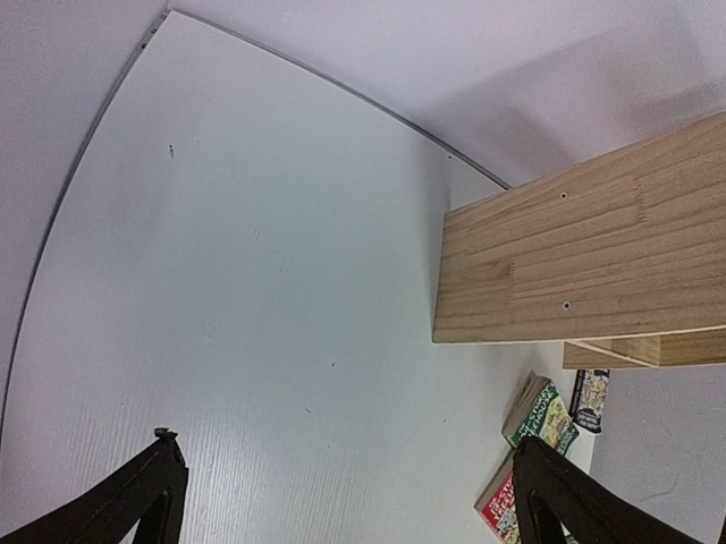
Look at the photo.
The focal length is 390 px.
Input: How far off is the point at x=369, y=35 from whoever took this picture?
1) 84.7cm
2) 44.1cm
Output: 2
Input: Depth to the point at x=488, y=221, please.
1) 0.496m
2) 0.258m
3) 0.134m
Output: 1
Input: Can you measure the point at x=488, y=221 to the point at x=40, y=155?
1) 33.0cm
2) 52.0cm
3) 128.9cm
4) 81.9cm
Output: 2
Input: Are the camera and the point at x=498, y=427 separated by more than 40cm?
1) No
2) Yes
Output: 2
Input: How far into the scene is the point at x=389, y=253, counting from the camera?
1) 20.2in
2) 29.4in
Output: 1
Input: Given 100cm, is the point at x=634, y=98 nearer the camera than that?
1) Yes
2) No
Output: 1
